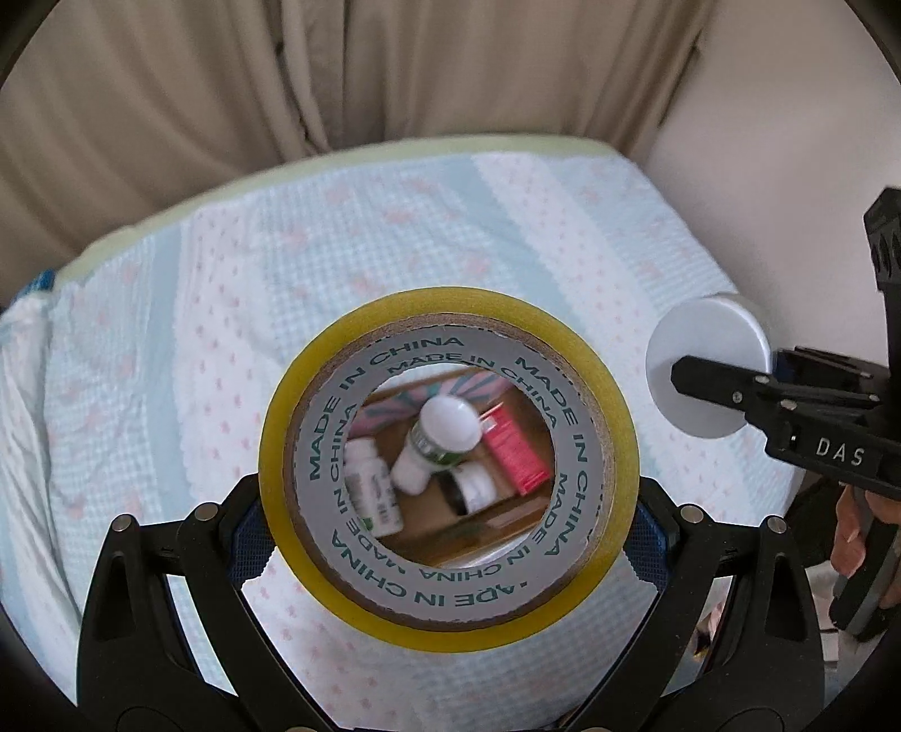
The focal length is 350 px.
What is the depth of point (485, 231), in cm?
53.8
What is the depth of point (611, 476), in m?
0.077
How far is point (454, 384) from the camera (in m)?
0.359
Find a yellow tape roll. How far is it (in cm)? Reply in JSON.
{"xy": [477, 313], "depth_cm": 8.5}
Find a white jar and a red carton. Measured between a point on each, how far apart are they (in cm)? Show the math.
White jar: pixel (367, 478), depth ≈ 31.8 cm
Red carton: pixel (527, 471), depth ≈ 35.0 cm
Offset across the image ≈ 16.3 cm
Depth offset = 35.0 − 31.8 = 3.2 cm
Straight-line distance = √(offset across the image² + depth offset²) = √(16.3² + 3.2²) = 16.6 cm
